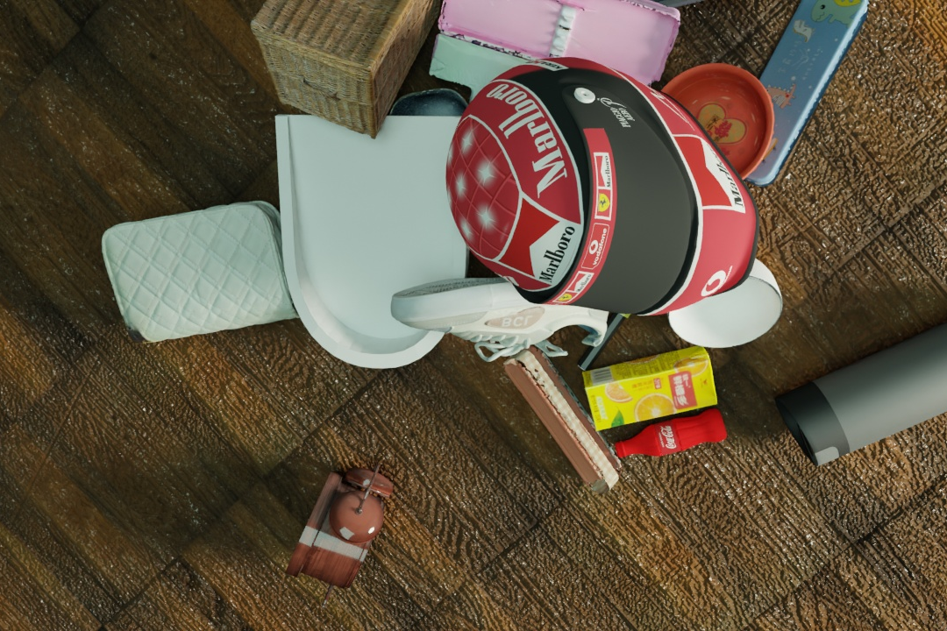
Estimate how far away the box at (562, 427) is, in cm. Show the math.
Edges: (518, 353), (613, 486)
Actual span parallel to the image plane ≈ 18.2 cm
Apparent span = √((613 - 518)² + (486 - 353)²) = 163 px
Focal length ≈ 800 px
Distance = focal length × actual span / apparent span = 800 × 18.2 / 163 = 89.3 cm
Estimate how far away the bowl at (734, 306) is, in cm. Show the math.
Edges: (679, 337), (775, 278)
Actual span parallel to the image plane ≈ 11.6 cm
Apparent span = √((775 - 679)² + (337 - 278)²) = 113 px
Distance = focal length × actual span / apparent span = 800 × 11.6 / 113 = 82.1 cm
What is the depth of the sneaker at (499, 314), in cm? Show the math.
Edges: (392, 316), (608, 316)
Actual span parallel to the image plane ≈ 21.8 cm
Apparent span = 608 - 392 = 216 px
Distance = focal length × actual span / apparent span = 800 × 21.8 / 216 = 80.7 cm
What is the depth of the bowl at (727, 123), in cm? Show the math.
Edges: (682, 72), (762, 159)
Actual span parallel to the image plane ≈ 12.0 cm
Apparent span = √((762 - 682)² + (159 - 72)²) = 118 px
Distance = focal length × actual span / apparent span = 800 × 12.0 / 118 = 81.4 cm
